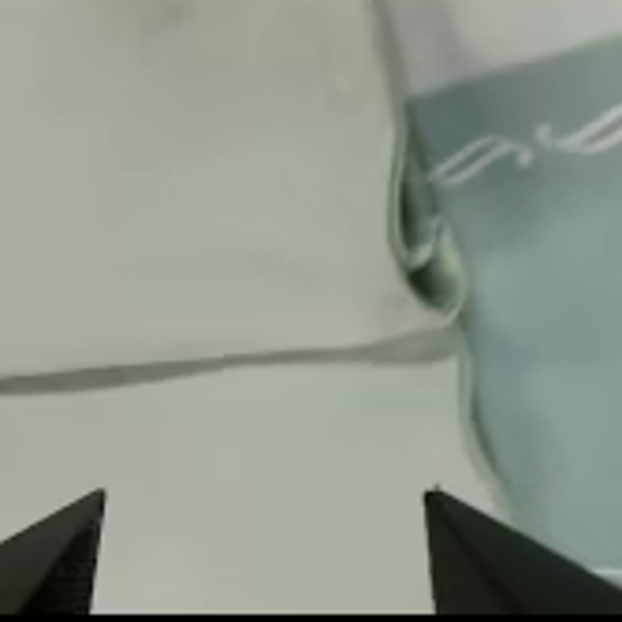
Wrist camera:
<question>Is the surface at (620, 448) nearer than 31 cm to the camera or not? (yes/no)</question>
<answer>Yes</answer>
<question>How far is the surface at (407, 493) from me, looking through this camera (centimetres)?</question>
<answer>About 27.2 cm</answer>
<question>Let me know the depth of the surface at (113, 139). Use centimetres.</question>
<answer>About 28.3 cm</answer>
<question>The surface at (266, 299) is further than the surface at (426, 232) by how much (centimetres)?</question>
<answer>About 3.7 cm</answer>
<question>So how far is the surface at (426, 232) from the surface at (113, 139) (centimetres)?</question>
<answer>About 11.3 cm</answer>
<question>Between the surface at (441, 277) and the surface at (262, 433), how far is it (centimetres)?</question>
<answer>About 9.2 cm</answer>
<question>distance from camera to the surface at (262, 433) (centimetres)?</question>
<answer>About 29.6 cm</answer>
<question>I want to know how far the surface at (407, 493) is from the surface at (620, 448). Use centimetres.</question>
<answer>About 6.9 cm</answer>
